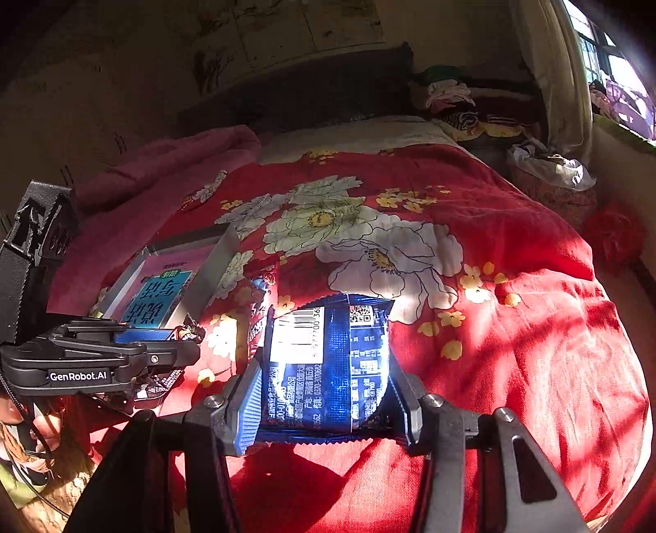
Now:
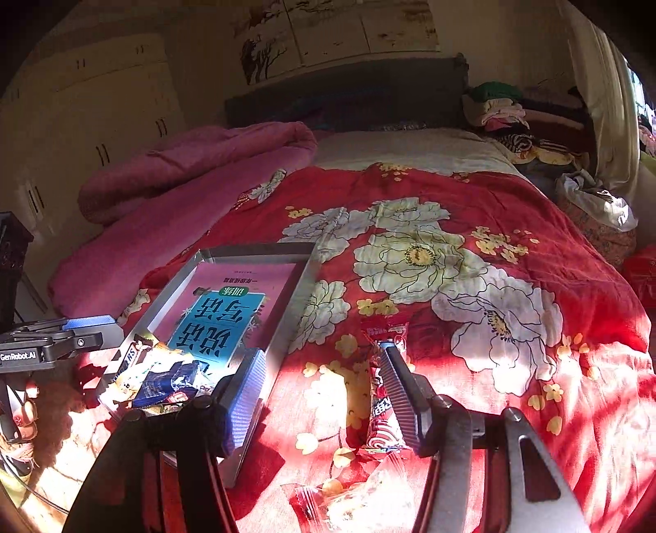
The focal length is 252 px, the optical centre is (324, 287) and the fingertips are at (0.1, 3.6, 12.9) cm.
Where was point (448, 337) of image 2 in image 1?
[326, 275]
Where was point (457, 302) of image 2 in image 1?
[339, 246]
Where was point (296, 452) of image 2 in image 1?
[197, 385]
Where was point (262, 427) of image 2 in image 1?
[176, 370]
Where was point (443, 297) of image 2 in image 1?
[326, 244]
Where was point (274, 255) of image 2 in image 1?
[201, 240]
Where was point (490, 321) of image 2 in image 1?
[370, 257]
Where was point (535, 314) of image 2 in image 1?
[425, 247]
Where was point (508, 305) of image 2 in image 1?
[393, 242]
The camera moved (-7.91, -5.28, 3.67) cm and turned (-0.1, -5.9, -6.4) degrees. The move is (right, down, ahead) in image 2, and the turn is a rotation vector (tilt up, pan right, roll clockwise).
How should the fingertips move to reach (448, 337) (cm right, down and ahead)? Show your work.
In image 1: (326, 275)
Lens distortion: too large to triangulate
Depth ≈ 19.5 cm
Right of the camera ≈ 10.6 cm
Down from the camera ≈ 4.3 cm
Offset = (right, down, depth) - fingertips = (10.6, 4.3, 19.5) - (0.1, 3.6, 12.9) = (10.5, 0.7, 6.6) cm
Between the fingers? no
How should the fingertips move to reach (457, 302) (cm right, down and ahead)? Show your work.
In image 1: (339, 246)
Lens distortion: too large to triangulate
Depth ≈ 21.3 cm
Right of the camera ≈ 12.4 cm
Down from the camera ≈ 1.5 cm
Offset = (right, down, depth) - fingertips = (12.4, 1.5, 21.3) - (0.1, 3.6, 12.9) = (12.3, -2.1, 8.4) cm
Between the fingers? no
